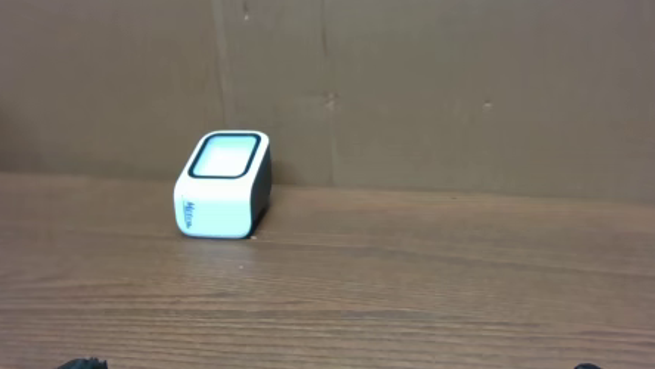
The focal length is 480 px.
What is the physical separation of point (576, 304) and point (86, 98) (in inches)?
26.86

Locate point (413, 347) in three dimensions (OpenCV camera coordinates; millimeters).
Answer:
(66, 124, 355)

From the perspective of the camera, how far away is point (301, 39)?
594mm

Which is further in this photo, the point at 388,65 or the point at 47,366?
the point at 388,65

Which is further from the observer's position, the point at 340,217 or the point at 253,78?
the point at 253,78

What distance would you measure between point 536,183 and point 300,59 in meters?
0.329

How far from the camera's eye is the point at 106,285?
18.08 inches

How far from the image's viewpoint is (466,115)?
1.887ft

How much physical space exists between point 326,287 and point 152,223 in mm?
259

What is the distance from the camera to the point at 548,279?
424mm

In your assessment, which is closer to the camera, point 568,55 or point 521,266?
point 521,266

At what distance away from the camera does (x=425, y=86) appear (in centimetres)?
57.5

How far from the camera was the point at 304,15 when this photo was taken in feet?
1.911

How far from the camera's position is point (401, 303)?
0.407 metres

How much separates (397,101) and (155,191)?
35.4cm

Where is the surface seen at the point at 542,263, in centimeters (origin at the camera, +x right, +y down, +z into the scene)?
(20.6, 7.6, 45.0)

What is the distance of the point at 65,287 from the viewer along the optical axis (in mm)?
461

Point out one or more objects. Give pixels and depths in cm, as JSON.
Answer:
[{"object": "scanner", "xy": [224, 186], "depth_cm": 51.5}, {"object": "brown cardboard wall", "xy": [459, 65], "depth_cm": 55.7}]
